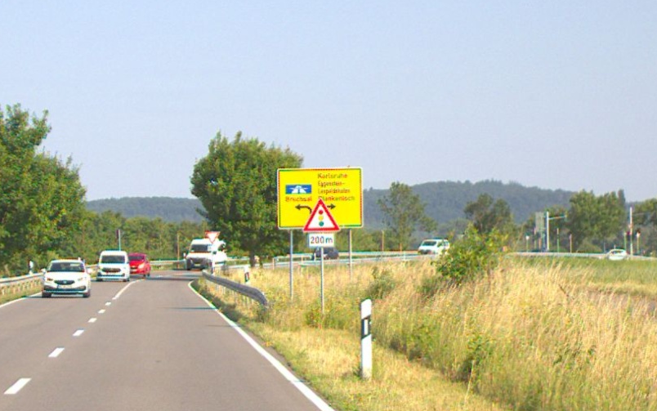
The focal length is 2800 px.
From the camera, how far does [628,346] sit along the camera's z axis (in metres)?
28.6

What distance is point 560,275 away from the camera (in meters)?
43.2

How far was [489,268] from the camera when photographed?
52.4m

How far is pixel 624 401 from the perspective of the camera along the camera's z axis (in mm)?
26070

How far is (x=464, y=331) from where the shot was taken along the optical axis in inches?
1739

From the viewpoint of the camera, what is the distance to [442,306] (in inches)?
2049

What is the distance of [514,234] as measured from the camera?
52412mm

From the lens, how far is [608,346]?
29.6m
